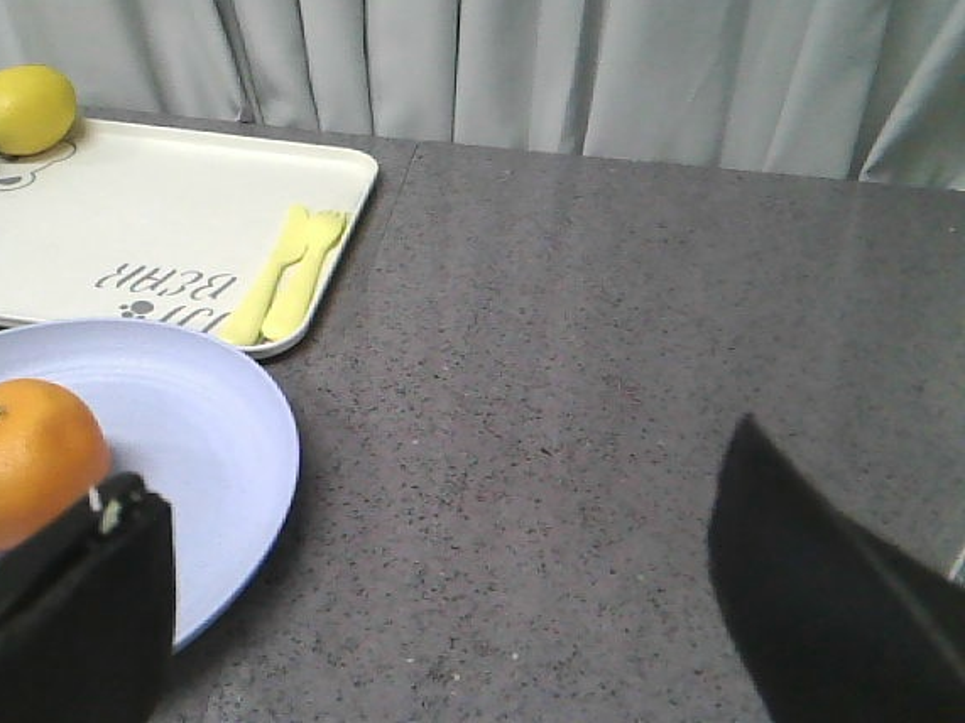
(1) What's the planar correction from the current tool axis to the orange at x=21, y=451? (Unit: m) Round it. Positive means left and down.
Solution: 0.17, 0.11
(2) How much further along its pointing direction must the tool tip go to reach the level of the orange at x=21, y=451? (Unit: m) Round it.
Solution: 0.20
